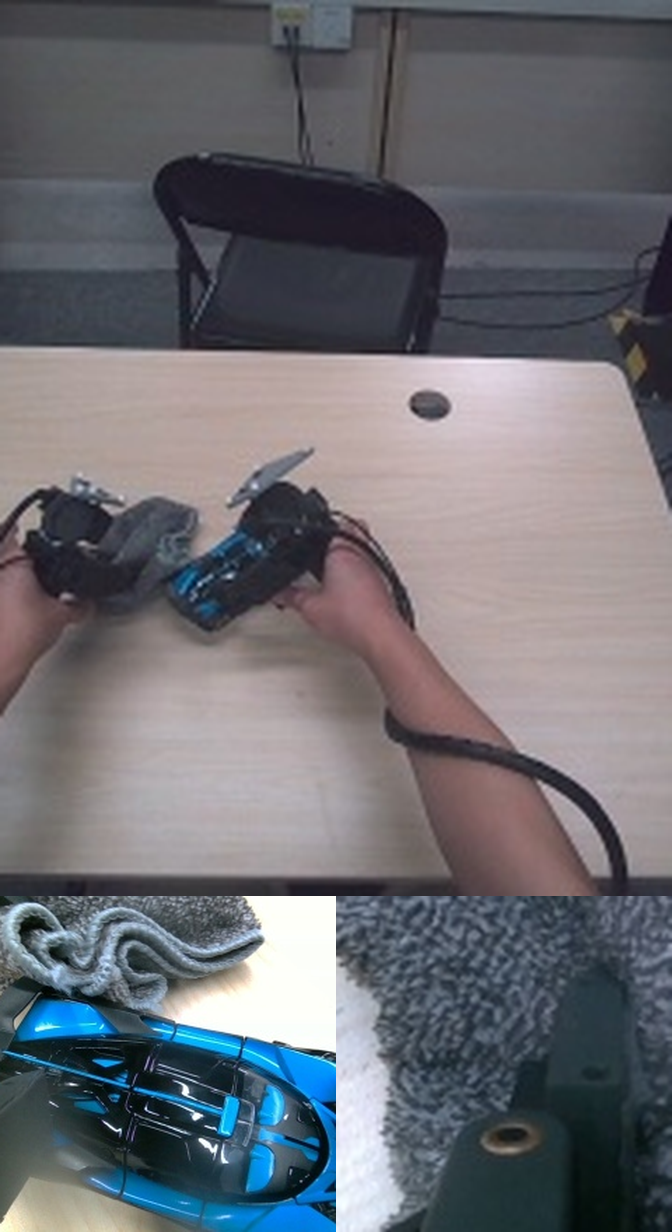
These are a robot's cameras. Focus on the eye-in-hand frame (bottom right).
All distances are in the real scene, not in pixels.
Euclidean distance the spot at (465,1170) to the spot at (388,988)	4.6 centimetres
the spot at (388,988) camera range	10.4 centimetres
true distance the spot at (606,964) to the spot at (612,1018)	1.3 centimetres
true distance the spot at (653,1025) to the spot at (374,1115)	6.4 centimetres
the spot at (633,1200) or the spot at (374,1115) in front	the spot at (633,1200)
